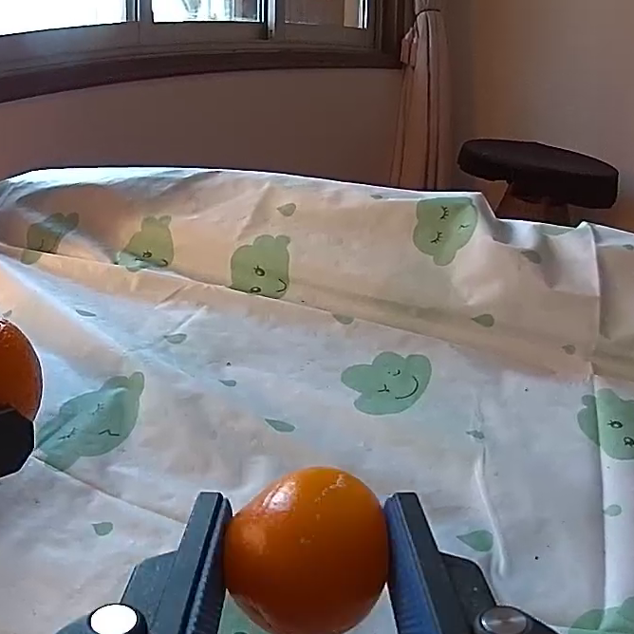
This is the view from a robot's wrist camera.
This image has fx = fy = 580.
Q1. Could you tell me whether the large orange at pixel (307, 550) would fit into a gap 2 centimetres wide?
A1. no

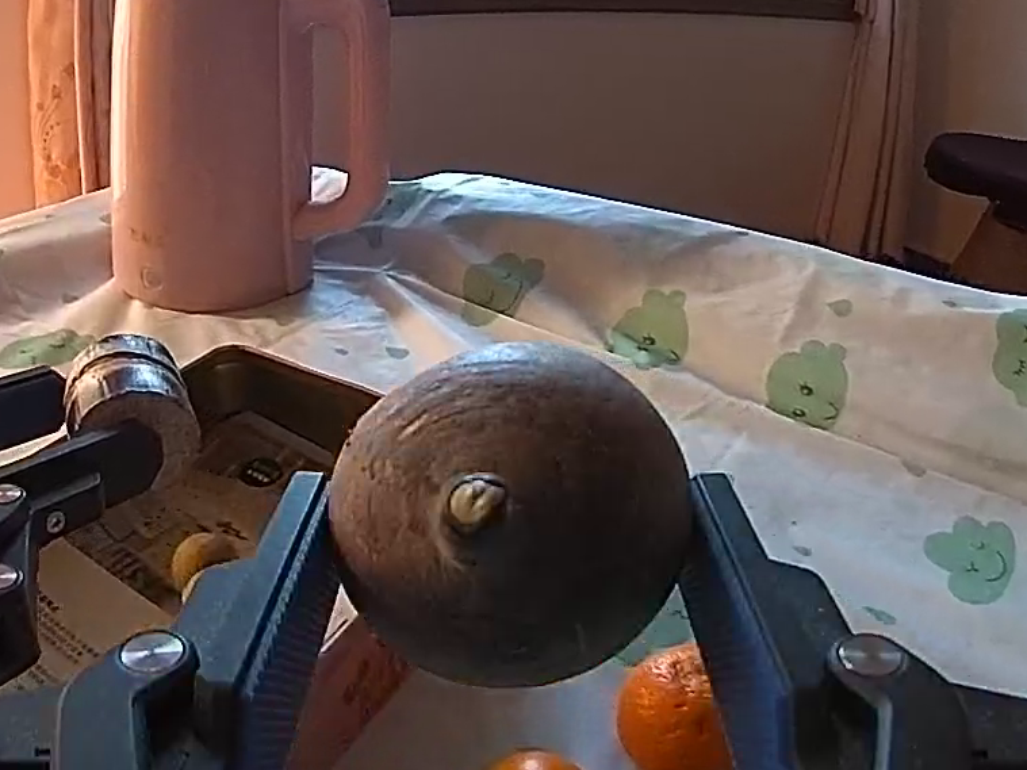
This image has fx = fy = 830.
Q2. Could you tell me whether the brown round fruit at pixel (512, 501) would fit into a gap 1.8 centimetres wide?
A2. no

